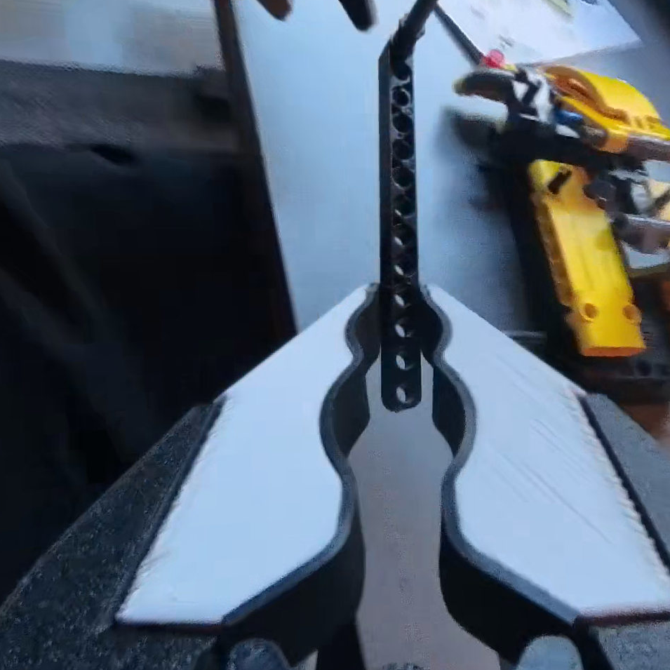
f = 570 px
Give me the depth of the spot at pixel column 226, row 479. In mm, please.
83 millimetres
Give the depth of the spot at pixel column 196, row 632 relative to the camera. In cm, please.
6.4 centimetres
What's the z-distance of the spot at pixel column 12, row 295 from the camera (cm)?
23.7 centimetres
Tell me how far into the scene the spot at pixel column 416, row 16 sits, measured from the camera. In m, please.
0.145 metres
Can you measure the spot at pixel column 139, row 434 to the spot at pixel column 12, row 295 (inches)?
2.9 inches
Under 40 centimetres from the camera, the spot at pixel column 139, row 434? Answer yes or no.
yes
